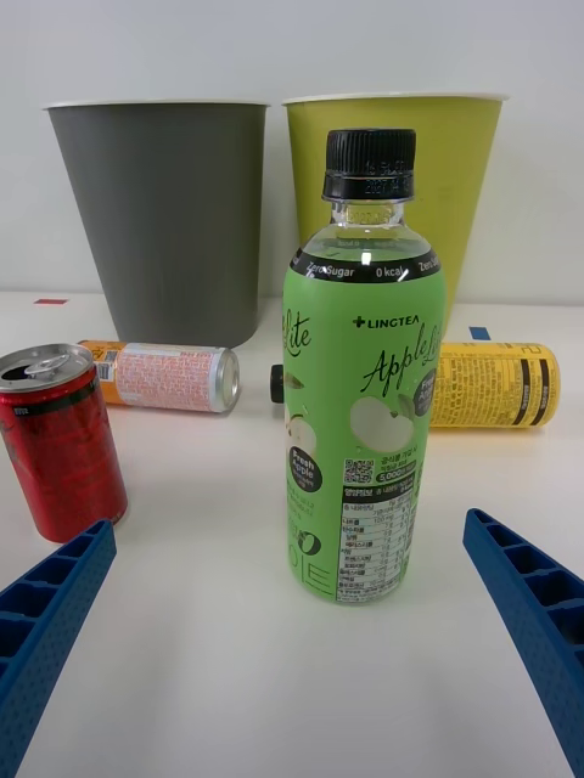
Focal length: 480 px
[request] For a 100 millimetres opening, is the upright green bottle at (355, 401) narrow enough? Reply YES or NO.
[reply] YES
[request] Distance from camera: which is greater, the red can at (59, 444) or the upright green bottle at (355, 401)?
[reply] the red can
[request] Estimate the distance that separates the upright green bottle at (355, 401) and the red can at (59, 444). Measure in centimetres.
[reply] 15.4 centimetres
